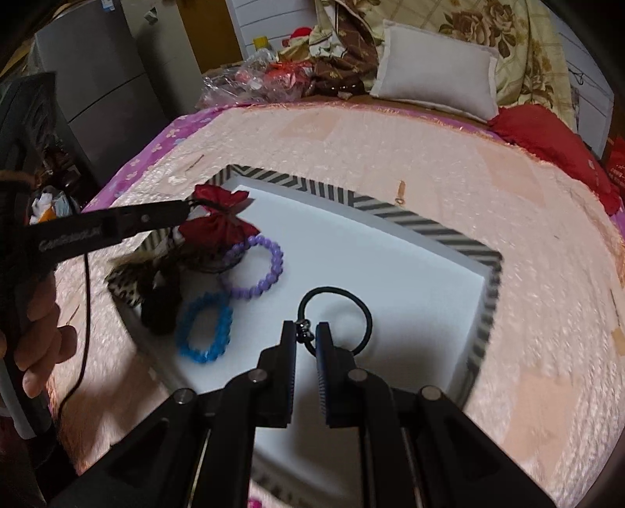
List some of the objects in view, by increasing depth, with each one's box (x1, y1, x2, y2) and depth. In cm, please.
1. white tray: [118, 166, 502, 507], 17.8 cm
2. blue beaded bracelet: [175, 292, 233, 363], 19.5 cm
3. purple beaded bracelet: [219, 234, 284, 300], 20.6 cm
4. clear plastic bag: [196, 48, 312, 109], 66.7 cm

